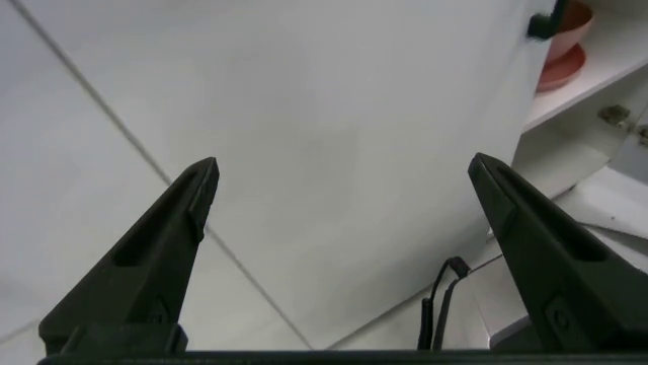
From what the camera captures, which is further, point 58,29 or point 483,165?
point 58,29

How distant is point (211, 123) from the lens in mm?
210

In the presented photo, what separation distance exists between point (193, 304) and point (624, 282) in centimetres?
33.5

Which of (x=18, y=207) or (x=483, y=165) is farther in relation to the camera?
(x=18, y=207)

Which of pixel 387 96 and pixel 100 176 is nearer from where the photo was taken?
pixel 100 176

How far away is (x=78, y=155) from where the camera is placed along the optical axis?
18.9cm

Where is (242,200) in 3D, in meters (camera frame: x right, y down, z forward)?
(-0.066, 0.010, 0.265)

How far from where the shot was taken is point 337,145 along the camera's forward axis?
10.76 inches

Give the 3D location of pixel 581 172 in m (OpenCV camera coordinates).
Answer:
(0.566, -0.034, 0.732)

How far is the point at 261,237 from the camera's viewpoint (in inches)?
12.05

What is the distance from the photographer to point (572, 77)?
1.653ft

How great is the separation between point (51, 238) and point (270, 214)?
0.152 metres

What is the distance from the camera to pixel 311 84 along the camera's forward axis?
0.225 meters

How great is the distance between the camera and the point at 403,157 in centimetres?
32.7

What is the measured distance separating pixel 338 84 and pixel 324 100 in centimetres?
1.5

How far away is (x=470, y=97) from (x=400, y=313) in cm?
54.2

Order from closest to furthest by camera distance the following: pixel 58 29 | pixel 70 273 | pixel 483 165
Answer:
1. pixel 483 165
2. pixel 58 29
3. pixel 70 273

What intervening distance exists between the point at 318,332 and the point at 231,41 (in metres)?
0.451

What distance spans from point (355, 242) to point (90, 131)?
11.09 inches

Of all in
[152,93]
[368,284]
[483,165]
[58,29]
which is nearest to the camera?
[483,165]

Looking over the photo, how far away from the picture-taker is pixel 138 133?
0.195 metres

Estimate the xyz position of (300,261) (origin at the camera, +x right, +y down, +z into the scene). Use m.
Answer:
(-0.027, 0.078, 0.358)

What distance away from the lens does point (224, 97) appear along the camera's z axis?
0.668 feet
